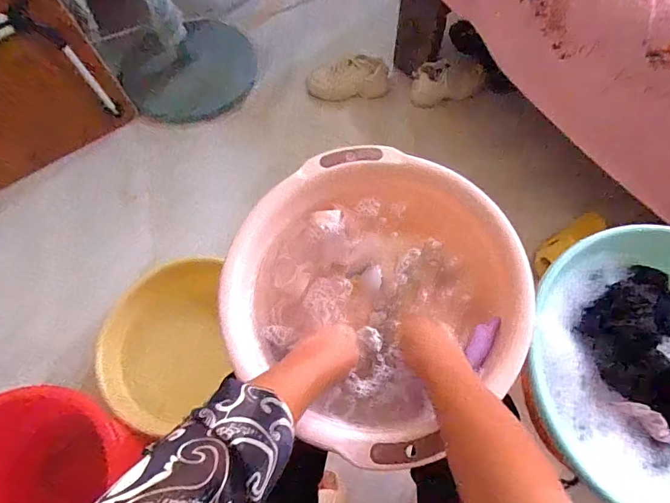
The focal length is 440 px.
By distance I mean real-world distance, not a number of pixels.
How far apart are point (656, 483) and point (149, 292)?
3.107 ft

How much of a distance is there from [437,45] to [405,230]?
0.888m

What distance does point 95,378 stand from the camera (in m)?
0.891

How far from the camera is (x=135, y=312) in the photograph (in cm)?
99.2

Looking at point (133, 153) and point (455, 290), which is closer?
point (455, 290)

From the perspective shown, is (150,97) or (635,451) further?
(150,97)

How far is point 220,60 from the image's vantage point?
1.392 metres

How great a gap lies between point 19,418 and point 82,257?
624mm

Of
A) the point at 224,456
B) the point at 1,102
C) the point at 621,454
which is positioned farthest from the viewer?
the point at 1,102

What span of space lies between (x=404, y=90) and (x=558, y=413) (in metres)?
1.067

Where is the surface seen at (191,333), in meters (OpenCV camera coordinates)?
(-0.336, 0.195, 1.069)

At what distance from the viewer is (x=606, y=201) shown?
105.0 centimetres

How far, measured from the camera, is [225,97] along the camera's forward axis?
1.431 metres

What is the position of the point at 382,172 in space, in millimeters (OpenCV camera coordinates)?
(66, -107, 588)

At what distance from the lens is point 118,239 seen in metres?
1.272

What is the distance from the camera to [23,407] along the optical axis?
722mm

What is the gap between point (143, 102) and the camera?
4.330 feet

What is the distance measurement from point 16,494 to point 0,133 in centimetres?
96.1

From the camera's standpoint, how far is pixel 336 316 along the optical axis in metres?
0.551

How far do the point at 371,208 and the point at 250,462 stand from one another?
364mm

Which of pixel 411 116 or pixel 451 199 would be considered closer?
pixel 451 199

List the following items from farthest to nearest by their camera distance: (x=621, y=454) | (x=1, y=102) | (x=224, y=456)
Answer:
(x=1, y=102) → (x=621, y=454) → (x=224, y=456)

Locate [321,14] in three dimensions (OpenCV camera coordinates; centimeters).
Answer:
(-4.3, -80.7, 149.7)
